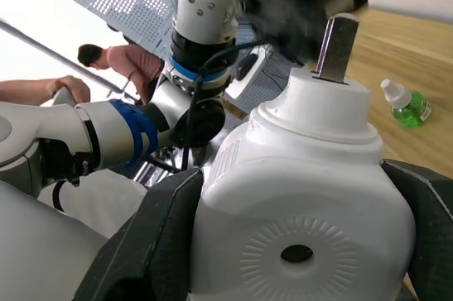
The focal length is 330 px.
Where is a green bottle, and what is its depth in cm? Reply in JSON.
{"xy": [411, 108], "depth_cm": 40.9}
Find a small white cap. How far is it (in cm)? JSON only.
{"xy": [398, 96], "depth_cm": 40.5}
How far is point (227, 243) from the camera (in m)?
0.078
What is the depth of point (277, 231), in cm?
7.8
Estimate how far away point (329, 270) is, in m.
0.082
